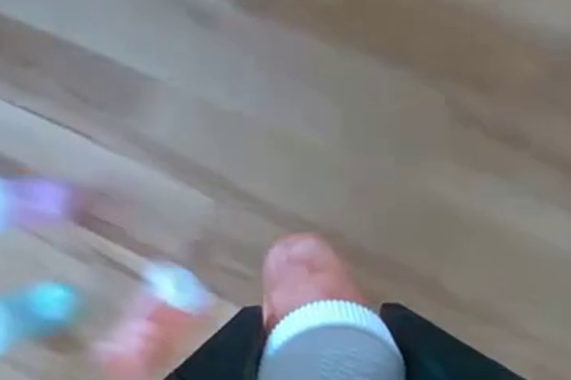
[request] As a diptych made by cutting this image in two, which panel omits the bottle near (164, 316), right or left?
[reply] right
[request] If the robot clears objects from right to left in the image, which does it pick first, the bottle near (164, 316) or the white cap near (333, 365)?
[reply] the white cap
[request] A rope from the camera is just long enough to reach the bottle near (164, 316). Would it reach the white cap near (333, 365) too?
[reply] yes
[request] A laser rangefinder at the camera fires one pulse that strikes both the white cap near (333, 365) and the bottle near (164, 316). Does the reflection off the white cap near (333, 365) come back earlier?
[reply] yes
